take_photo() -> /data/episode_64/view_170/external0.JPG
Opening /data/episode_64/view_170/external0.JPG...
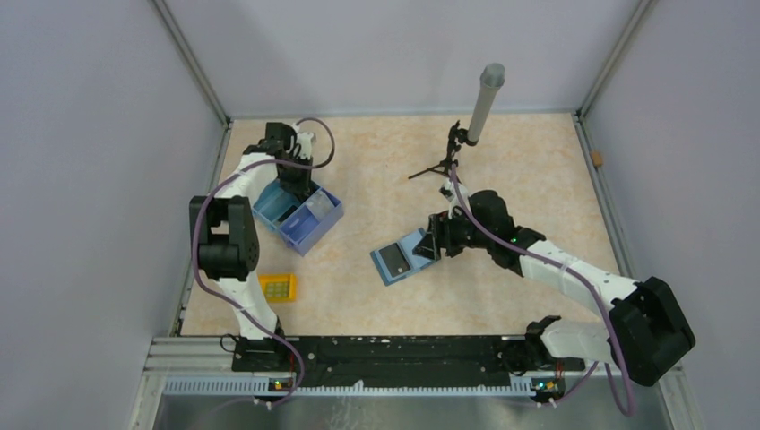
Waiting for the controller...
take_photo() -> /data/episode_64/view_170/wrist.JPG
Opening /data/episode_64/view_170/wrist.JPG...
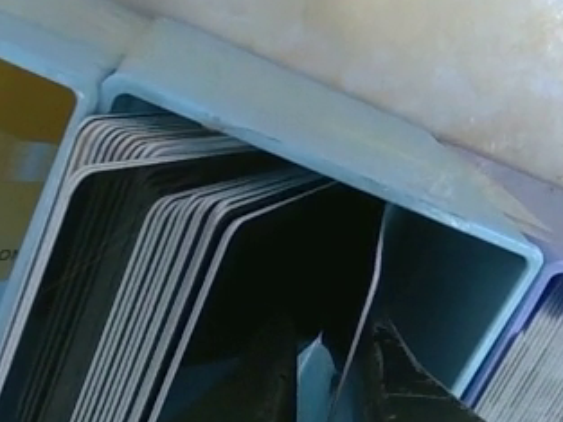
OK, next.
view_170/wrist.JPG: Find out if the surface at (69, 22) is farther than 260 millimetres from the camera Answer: No.
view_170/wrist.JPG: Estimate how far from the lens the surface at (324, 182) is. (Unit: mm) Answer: Roughly 137 millimetres.
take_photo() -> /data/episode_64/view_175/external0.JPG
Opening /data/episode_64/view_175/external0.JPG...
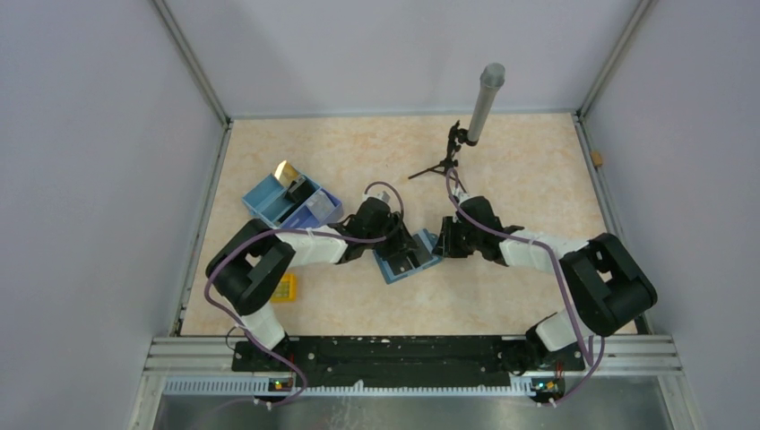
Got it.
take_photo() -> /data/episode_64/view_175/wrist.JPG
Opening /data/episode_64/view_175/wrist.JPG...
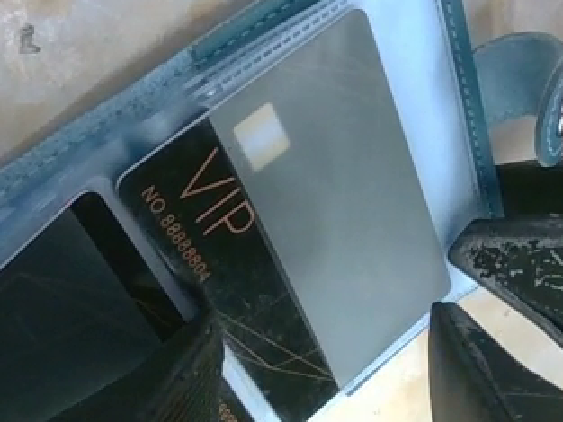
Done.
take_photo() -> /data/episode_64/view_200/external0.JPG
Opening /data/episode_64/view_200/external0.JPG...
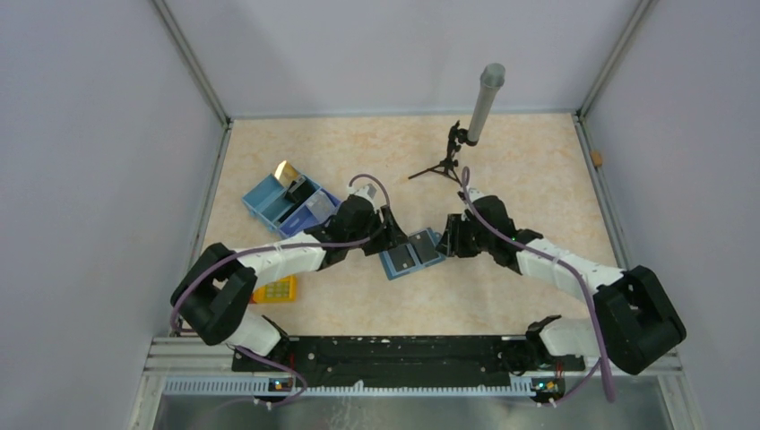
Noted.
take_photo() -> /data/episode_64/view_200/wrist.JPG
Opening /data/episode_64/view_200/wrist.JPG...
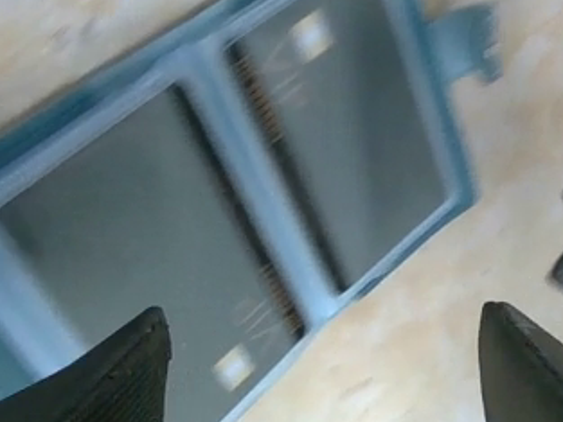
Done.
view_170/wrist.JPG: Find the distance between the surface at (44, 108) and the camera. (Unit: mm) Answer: Roughly 142 millimetres.
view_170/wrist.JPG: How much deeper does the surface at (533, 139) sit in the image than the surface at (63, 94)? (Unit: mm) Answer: Roughly 51 millimetres.
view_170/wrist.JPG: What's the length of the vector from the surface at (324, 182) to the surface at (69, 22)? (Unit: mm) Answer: Roughly 51 millimetres.
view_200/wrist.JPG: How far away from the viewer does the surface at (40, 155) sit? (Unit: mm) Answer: Roughly 163 millimetres.
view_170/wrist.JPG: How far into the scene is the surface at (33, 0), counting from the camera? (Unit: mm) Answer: Roughly 135 millimetres.
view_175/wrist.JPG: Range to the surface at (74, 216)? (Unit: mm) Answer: Roughly 124 millimetres.
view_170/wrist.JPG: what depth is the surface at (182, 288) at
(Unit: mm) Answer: Roughly 115 millimetres.
